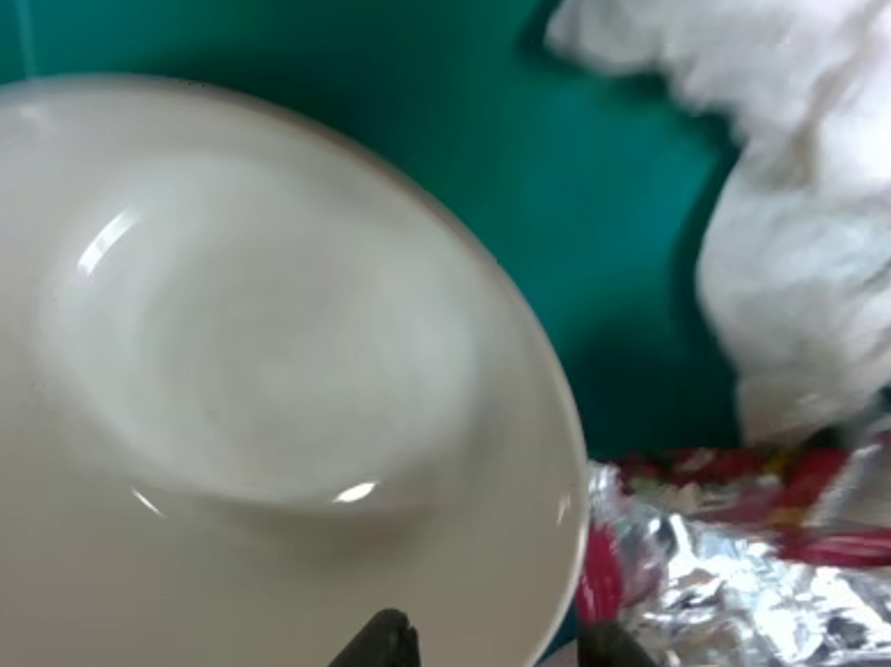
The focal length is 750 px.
Input: The white bowl near 179,425 gets reached by a sideways scan starting at the image centre if the scan goes which way, right or left?
Output: Left.
Input: Were the white bowl near 179,425 exchanged with an item placed at the very middle of the picture, in which direction, right or left, would the item be carried?
Output: Left.
